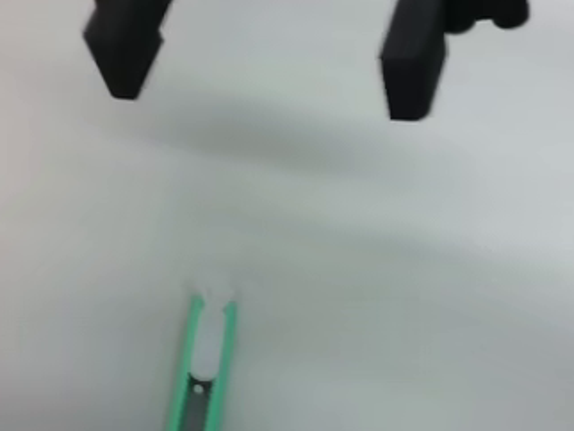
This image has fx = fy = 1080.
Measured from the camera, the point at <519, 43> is 54.6 centimetres away.
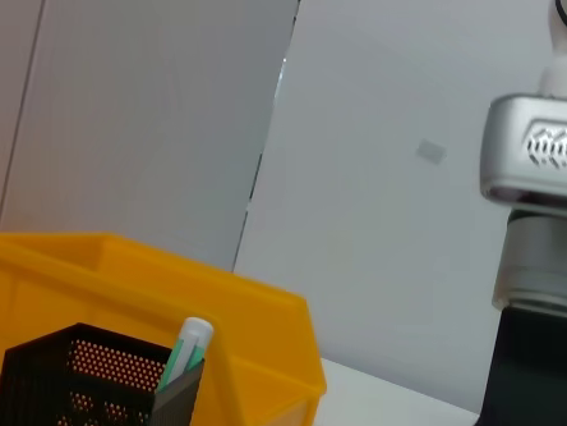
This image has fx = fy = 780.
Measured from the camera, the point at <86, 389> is 33.9 centimetres away.
